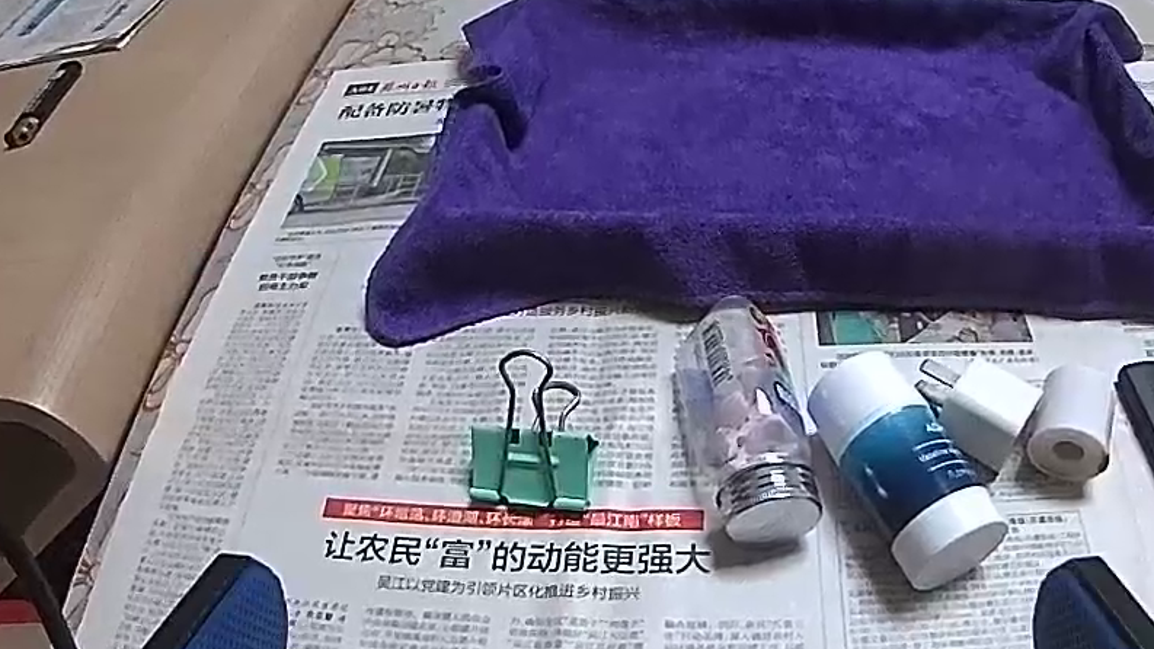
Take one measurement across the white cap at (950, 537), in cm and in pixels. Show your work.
Real size ≈ 3.4 cm
Endpoints: (900, 569), (998, 507)
Size in the image = √((998 - 900)² + (569 - 507)²) = 116 px
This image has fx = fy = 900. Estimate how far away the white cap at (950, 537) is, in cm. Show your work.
Depth = focal length × real size / size in the image = 900 × 3.4 / 116 = 26.4 cm
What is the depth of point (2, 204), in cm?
36.9
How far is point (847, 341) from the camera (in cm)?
34.3
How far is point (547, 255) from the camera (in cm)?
35.2
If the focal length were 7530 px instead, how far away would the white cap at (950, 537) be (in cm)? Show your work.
Depth = focal length × real size / size in the image = 7530 × 3.4 / 116 = 220.7 cm
